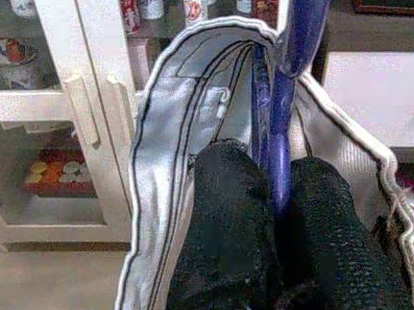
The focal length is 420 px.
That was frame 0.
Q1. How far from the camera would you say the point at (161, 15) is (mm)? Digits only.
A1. 711

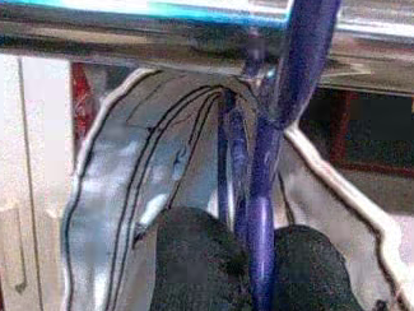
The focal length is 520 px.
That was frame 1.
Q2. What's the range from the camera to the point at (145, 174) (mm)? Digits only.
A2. 159

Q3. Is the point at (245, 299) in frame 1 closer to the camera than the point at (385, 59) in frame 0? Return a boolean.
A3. true

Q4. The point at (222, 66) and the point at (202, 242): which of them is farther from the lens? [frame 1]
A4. point at (222, 66)

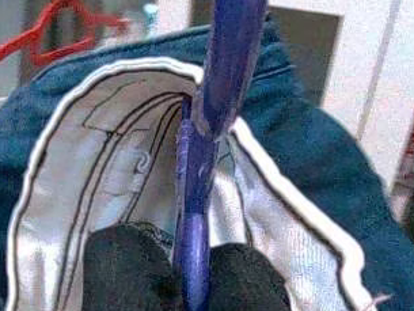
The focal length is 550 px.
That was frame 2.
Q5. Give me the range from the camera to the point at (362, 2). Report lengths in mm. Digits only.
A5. 778

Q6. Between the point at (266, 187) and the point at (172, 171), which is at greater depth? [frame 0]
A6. point at (172, 171)

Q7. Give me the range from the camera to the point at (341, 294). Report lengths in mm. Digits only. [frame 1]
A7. 69

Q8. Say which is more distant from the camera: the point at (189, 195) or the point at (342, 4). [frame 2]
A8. point at (342, 4)

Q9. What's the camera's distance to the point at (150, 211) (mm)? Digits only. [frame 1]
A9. 159

